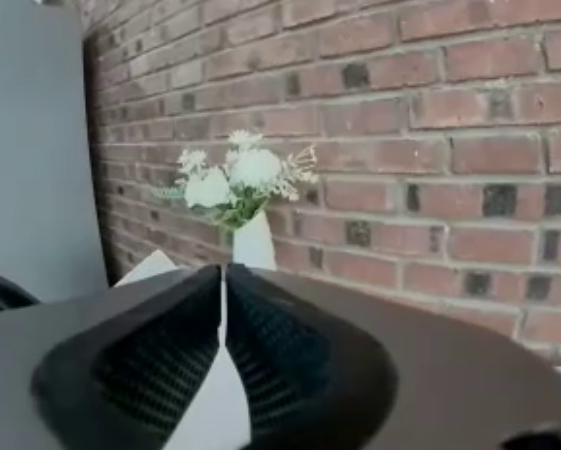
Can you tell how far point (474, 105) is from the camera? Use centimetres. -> Its depth is about 31.5 centimetres.
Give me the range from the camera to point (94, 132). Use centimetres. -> Point (94, 132) sits about 83.1 centimetres away.
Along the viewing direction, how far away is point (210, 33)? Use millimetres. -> 463 millimetres or so.
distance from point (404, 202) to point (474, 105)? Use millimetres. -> approx 155 millimetres
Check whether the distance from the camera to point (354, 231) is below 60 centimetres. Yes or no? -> Yes.
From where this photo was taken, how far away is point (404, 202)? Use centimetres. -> Roughly 40.7 centimetres.
